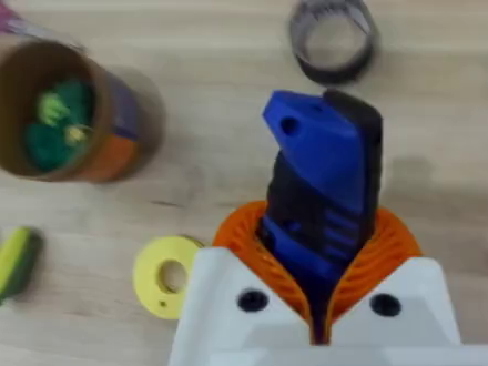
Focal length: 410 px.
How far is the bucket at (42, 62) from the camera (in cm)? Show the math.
True size ≈ 14.0 cm
Opposite edges: (58, 43), (58, 180)
Size in pixels = 180 − 43 = 137 px
Depth = focal length × true size ÷ size in pixels = 410 × 14.0 ÷ 137 = 41.9 cm
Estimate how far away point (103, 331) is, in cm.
46.5
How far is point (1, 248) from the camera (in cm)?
49.8
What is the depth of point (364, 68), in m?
0.452
